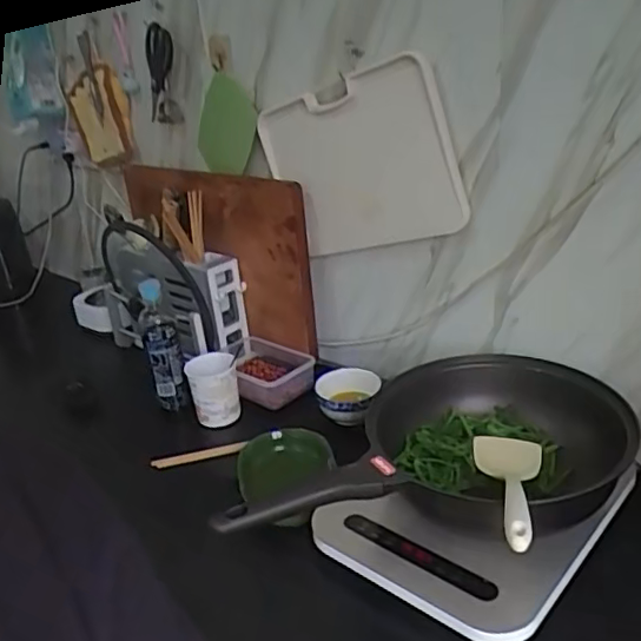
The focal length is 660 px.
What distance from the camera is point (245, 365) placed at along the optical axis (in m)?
1.234

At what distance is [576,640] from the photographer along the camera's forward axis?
27.24 inches

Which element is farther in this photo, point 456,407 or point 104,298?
point 104,298

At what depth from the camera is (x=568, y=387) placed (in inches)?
34.38

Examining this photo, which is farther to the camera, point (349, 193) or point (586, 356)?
point (349, 193)

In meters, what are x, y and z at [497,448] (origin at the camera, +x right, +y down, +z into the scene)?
(0.236, 0.170, 0.877)

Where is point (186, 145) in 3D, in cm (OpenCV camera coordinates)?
(-24.1, -31.6, 119.2)

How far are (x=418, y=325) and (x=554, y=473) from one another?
0.995ft

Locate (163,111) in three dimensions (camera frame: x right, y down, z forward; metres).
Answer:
(-0.285, -0.378, 1.194)

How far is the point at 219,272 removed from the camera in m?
1.170

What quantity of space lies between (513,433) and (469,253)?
258mm

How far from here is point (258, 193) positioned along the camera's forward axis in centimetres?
106.0

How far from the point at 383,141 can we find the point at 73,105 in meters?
0.699

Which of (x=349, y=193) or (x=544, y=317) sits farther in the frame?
(x=349, y=193)

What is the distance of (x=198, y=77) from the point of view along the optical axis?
1110mm

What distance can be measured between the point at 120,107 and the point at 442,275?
0.701 meters

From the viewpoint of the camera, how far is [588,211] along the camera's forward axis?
2.577 ft

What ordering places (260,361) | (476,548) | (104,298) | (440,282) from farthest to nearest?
(104,298) → (260,361) → (440,282) → (476,548)

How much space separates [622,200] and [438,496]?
1.303 feet

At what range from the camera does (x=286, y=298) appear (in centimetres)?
114.0

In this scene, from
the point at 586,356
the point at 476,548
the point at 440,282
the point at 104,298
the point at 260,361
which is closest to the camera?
the point at 476,548

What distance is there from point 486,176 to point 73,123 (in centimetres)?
87.2

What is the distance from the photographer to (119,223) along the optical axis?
1.170 metres
